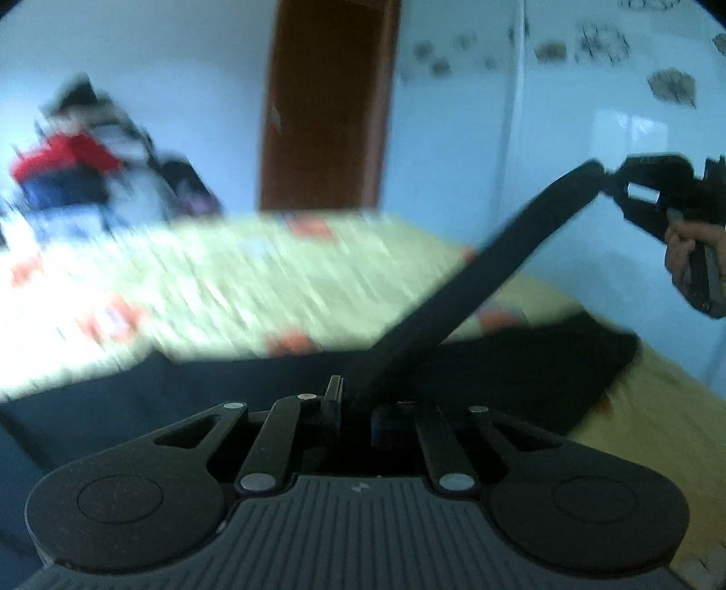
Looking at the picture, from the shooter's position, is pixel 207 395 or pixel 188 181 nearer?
pixel 207 395

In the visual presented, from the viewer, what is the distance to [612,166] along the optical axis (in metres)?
0.587

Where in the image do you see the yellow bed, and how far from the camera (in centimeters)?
(236, 282), 40.7 centimeters

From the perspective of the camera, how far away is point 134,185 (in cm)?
155.9

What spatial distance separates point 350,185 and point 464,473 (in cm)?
275.7

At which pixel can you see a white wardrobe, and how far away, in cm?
[567, 114], 65.8 cm

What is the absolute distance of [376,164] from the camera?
5.015ft

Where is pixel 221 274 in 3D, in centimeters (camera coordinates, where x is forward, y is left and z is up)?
(41.9, 18.2, 4.1)

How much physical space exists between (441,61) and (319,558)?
1462mm

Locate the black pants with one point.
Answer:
(522, 381)

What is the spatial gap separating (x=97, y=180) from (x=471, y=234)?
6.010 feet

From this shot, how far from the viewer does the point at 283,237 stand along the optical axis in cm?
58.3

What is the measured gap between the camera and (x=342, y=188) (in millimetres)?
2608

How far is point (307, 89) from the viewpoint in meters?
2.132

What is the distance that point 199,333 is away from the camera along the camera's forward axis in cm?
29.7

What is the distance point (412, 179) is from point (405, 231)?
780 millimetres

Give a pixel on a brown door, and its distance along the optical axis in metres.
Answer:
(327, 105), 2.254 metres

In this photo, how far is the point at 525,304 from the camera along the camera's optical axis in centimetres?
42.9

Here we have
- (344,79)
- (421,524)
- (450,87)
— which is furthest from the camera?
(344,79)

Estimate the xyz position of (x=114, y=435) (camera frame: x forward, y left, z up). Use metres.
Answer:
(0.157, 0.152, -0.080)

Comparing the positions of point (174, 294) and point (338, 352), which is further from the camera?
point (174, 294)
